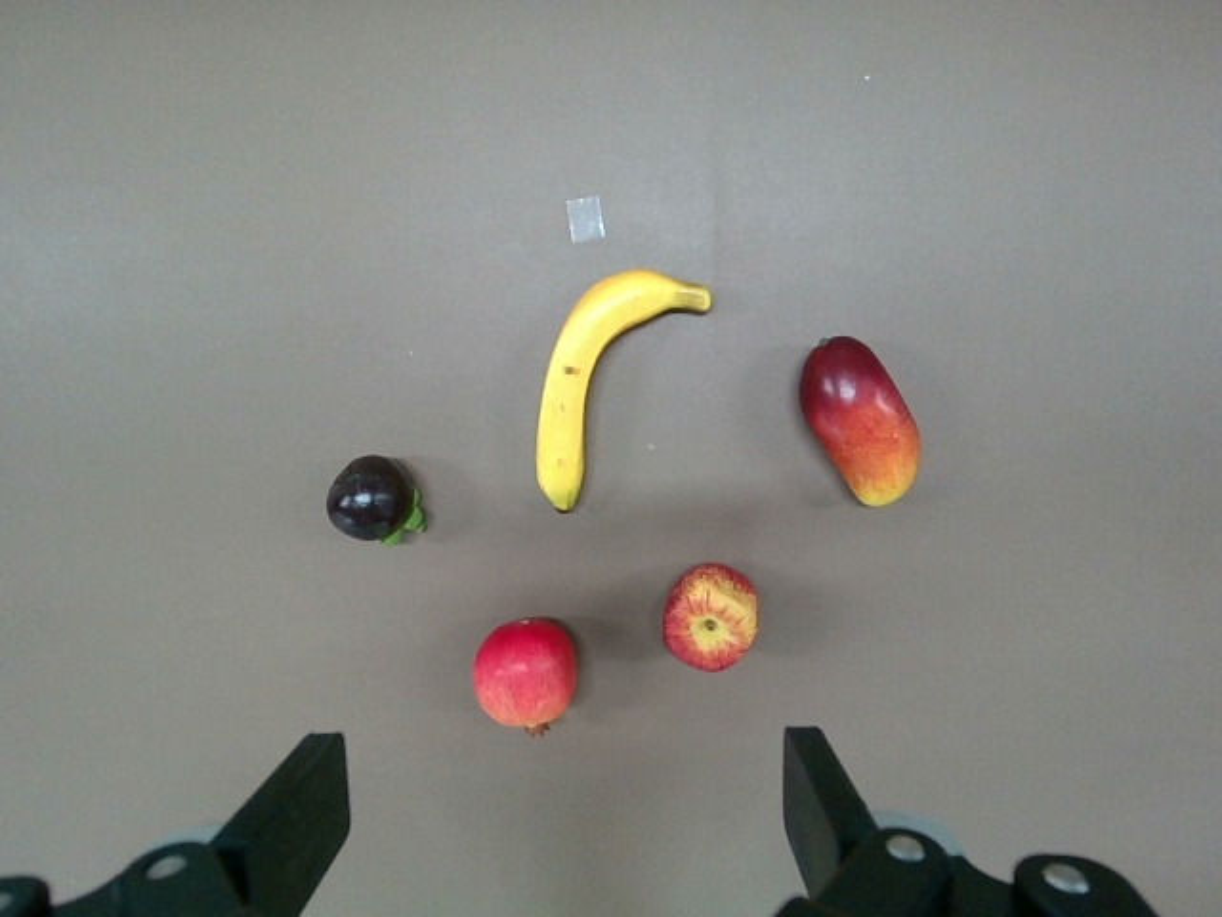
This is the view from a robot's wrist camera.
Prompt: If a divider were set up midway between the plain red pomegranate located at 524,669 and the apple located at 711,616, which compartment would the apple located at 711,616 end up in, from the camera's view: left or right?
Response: Right.

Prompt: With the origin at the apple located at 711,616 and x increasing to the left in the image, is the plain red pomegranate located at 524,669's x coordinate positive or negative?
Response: Positive.

